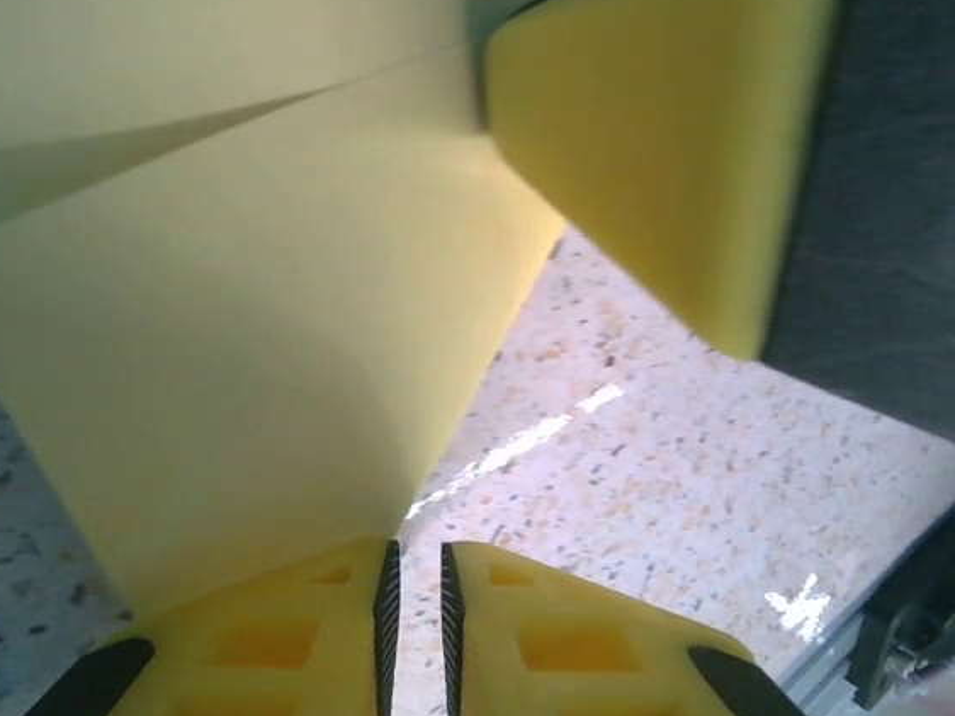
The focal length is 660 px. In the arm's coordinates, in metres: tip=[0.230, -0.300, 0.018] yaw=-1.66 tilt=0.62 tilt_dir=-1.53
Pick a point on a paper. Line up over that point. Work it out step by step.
Paper: at (235, 344)
Spot straight below the gripper: (392, 541)
Error right in the image ≈ -0.020 m
Error up in the image ≈ 0.038 m
Image right, in the arm's axes = (cos(yaw), sin(yaw)) = (cos(-1.66), sin(-1.66)) = (-0.089, -0.996)
Image up, in the arm's axes = (-sin(yaw), cos(yaw)) = (0.996, -0.089)
Move = error right × image right + error up × image up = -0.020 × (-0.089, -0.996) + 0.038 × (0.996, -0.089) = (0.040, 0.017) m
New position = tip + move = (0.230, -0.300) + (0.040, 0.017) = (0.270, -0.283) m
Distance to move = √(0.040² + 0.017²) = 0.043 m
Already lined up (within 0.02 m)? 0.043 ≥ 0.02, so no
